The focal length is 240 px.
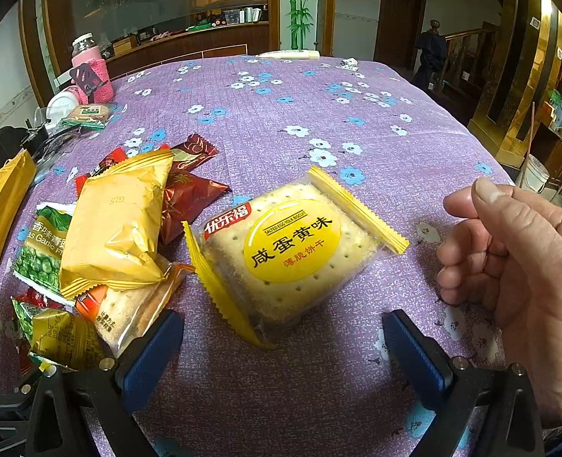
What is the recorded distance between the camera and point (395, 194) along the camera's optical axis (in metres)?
0.168

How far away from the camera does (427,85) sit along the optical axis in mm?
2159

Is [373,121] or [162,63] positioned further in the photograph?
[162,63]

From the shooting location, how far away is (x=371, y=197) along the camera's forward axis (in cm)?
16.4

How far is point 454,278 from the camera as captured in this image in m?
0.100

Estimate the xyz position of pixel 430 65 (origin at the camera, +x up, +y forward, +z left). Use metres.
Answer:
(1.990, 1.939, -1.766)

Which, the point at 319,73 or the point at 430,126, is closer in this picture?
the point at 430,126

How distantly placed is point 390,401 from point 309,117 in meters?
0.262

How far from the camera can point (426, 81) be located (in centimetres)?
213.6

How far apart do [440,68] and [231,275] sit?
10.761ft

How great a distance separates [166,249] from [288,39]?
1.285 meters

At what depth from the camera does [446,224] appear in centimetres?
14.8

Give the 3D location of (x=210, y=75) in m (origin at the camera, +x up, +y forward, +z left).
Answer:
(0.283, 0.363, 0.129)

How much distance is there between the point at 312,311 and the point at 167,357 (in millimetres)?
73

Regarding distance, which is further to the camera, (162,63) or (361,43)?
(361,43)

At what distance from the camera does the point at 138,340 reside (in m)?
0.074

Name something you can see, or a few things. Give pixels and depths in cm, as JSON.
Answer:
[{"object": "salted egg yolk biscuit packet", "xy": [293, 251], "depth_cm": 11.4}, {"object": "gold packet", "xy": [121, 228], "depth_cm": 8.7}]

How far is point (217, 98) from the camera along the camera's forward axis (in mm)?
290
